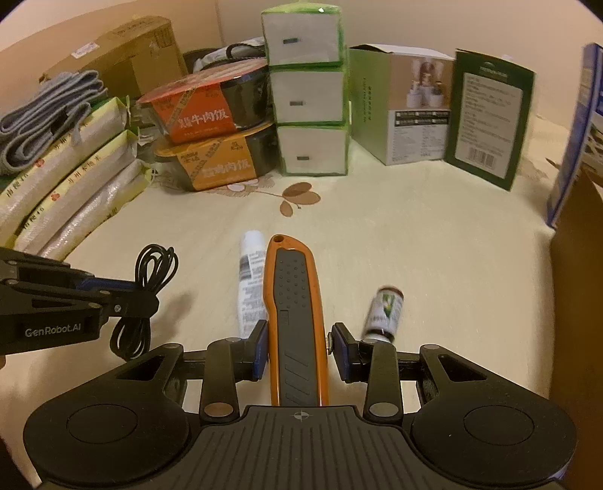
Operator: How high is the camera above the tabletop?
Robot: ~20.1 cm
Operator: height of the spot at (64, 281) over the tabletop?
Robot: ~10.0 cm
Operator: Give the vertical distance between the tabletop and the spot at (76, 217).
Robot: ~3.8 cm
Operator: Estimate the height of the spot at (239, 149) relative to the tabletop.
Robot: ~5.9 cm
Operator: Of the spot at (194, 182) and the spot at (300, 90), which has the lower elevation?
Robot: the spot at (194, 182)
